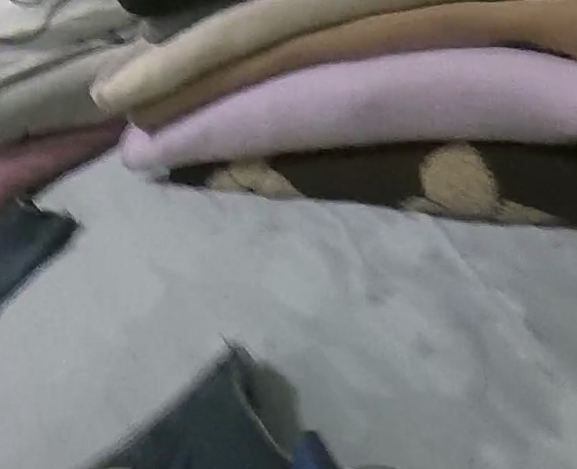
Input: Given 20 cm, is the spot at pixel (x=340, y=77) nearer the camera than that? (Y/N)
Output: N.
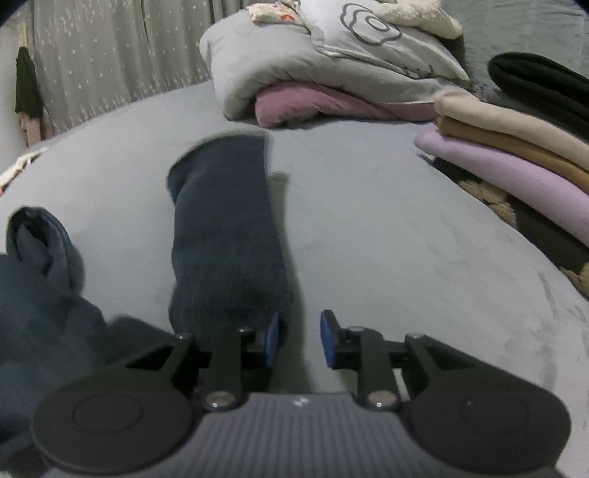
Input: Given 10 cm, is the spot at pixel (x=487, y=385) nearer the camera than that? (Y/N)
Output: Y.
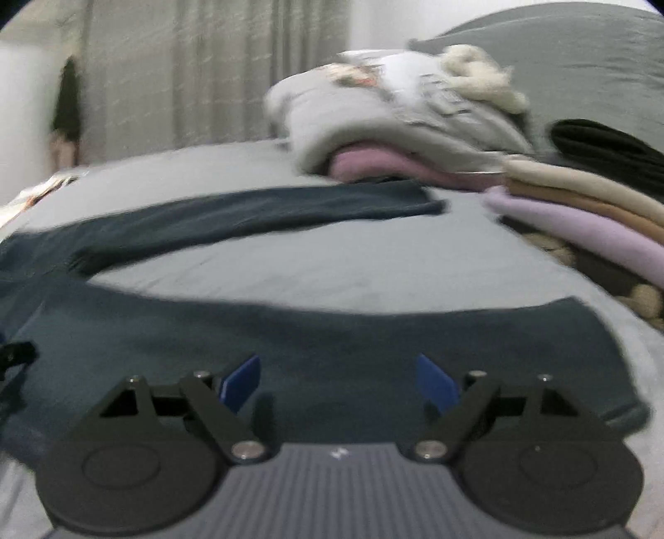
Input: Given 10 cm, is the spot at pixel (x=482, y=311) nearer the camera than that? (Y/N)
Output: N.
